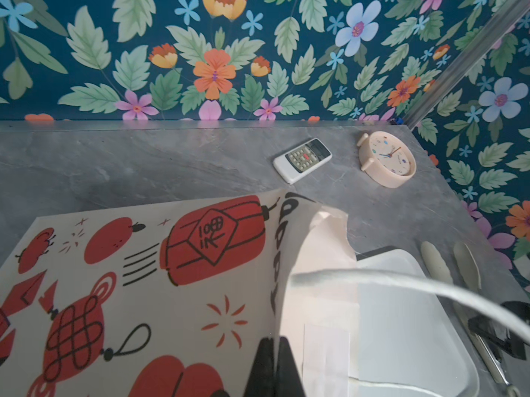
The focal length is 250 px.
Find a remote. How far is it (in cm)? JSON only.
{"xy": [299, 162], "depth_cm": 46.9}
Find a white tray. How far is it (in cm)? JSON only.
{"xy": [413, 351], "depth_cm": 37.4}
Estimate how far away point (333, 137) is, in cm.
57.0
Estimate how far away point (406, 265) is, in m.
0.452
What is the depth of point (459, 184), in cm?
67.5
